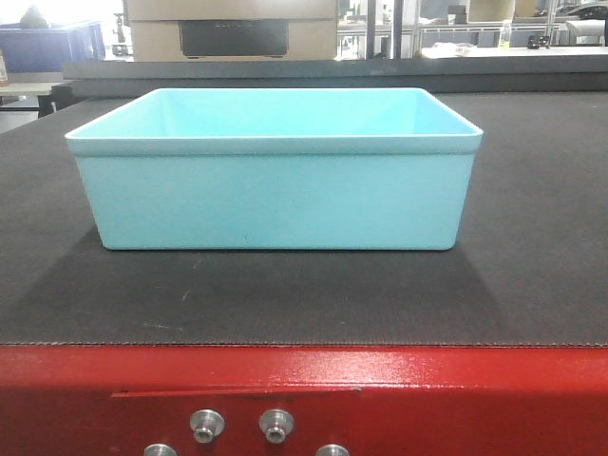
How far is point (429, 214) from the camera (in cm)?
37.3
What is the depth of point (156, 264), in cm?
38.3
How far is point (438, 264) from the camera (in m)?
0.37
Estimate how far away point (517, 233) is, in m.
0.42
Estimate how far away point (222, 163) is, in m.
0.36
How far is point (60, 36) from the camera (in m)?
1.77
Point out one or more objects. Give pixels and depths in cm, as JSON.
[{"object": "blue partition screen", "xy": [24, 48], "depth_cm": 175.2}, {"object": "beige machine with black panel", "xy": [161, 29], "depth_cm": 109.1}, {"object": "dark conveyor belt", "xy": [528, 257], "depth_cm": 38.2}, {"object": "grey conveyor end plate", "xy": [453, 76], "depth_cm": 107.1}]
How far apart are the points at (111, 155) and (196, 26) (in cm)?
85.2
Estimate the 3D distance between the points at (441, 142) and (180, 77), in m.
0.92
